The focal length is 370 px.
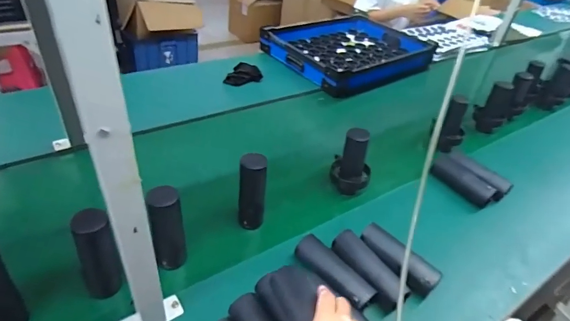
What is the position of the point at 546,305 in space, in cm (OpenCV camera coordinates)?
(93.8, 51.8, 132.3)

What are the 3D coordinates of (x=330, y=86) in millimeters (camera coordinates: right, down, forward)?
(157, -256, 1267)

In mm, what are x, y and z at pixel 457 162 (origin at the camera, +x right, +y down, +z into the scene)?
(449, 5, 962)

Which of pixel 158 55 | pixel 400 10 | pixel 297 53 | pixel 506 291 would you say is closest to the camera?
pixel 506 291

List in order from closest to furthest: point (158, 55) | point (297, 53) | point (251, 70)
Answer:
point (251, 70)
point (297, 53)
point (158, 55)

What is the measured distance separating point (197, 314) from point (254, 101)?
2.693ft

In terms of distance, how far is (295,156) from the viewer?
1.085m

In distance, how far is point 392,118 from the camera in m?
1.234

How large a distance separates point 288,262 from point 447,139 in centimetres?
66.2

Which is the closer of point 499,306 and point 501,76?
point 499,306

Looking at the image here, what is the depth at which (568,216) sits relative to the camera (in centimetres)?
93.1

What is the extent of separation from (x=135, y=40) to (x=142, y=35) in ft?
0.207

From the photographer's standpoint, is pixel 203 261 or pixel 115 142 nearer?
pixel 115 142

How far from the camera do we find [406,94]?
4.334 feet

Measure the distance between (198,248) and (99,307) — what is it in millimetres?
198

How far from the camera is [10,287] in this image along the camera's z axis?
54.4cm

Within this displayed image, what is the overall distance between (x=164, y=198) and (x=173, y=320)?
203 mm

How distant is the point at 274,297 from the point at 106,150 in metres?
0.341

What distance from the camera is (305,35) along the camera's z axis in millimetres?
1683

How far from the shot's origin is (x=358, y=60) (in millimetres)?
1532

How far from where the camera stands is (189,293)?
0.653 meters

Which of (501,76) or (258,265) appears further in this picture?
(501,76)

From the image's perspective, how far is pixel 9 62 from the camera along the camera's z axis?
7.144ft
